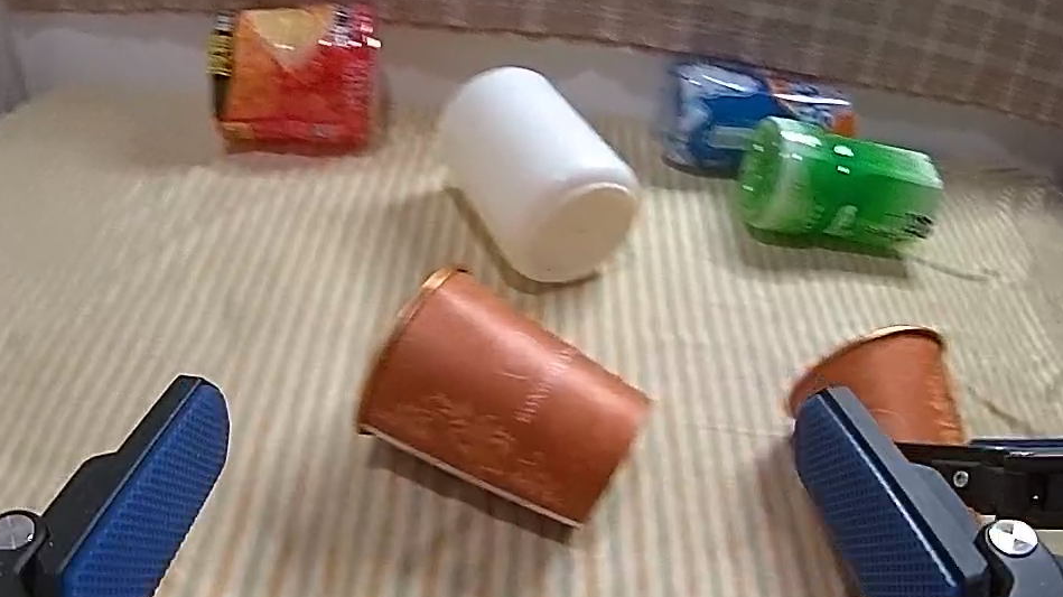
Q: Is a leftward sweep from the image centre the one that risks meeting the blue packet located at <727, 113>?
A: No.
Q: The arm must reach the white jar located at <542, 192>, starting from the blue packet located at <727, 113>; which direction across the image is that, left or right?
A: Left.
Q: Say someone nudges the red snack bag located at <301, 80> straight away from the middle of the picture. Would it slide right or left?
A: Left.
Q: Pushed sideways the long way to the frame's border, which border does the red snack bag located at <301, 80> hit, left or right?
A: Right.
